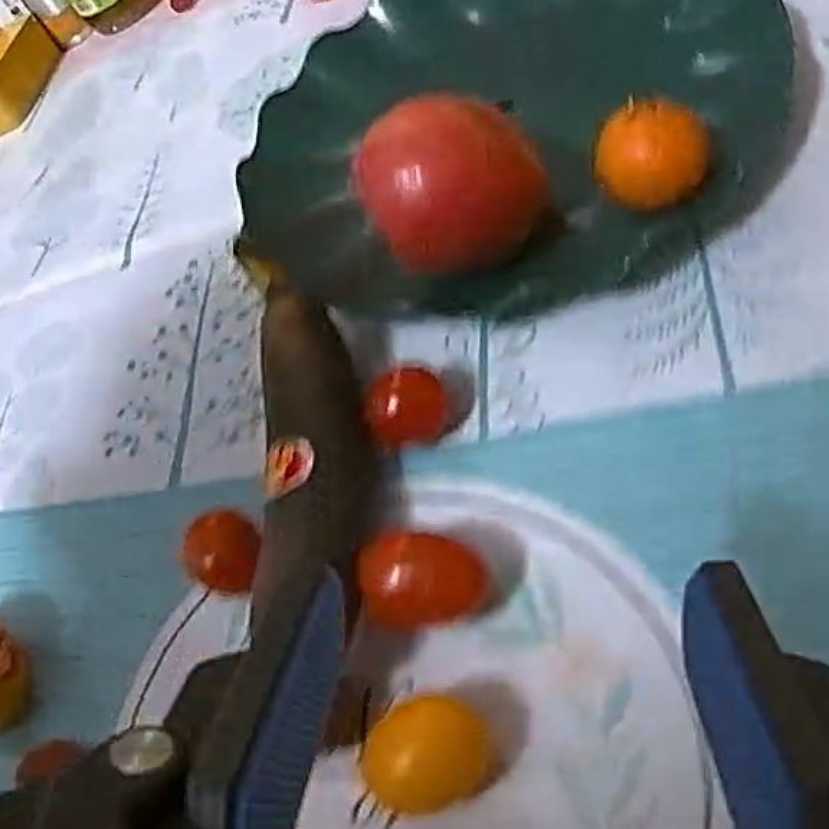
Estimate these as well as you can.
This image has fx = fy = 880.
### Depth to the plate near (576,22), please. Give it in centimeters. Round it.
39cm

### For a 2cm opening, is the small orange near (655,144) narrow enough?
no

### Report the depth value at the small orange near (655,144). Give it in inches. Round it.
11in

